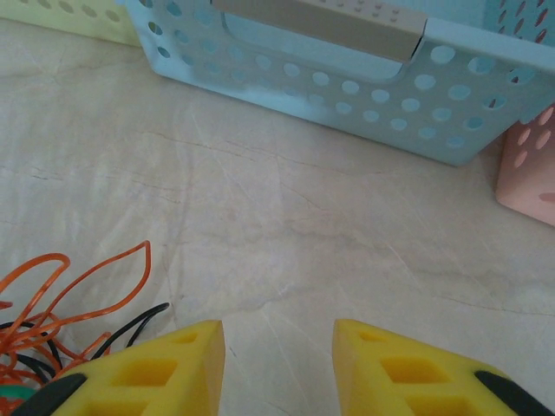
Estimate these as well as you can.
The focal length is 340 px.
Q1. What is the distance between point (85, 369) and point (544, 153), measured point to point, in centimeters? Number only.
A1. 18.1

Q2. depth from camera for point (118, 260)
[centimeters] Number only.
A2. 16.3

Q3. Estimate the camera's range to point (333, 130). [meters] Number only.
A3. 0.197

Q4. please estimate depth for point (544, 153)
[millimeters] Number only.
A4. 145

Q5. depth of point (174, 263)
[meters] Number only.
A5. 0.164

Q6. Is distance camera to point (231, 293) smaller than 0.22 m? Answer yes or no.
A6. Yes

